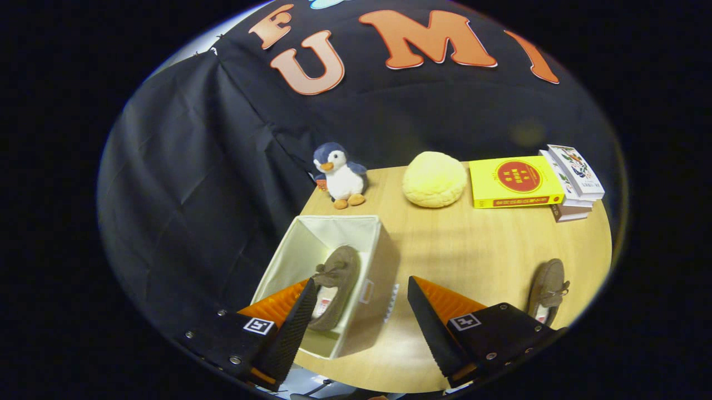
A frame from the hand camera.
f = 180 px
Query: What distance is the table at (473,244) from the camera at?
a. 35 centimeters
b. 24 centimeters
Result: a. 35 centimeters
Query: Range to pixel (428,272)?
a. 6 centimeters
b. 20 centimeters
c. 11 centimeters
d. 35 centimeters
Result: d. 35 centimeters
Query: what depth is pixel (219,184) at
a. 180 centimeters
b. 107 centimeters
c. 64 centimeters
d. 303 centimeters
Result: c. 64 centimeters
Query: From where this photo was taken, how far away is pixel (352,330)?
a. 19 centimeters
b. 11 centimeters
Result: a. 19 centimeters
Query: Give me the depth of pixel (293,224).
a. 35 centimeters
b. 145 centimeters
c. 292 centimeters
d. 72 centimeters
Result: a. 35 centimeters
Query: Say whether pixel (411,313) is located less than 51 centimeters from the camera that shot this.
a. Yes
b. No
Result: a. Yes
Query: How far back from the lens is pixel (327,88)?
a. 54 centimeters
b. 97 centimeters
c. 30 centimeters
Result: a. 54 centimeters
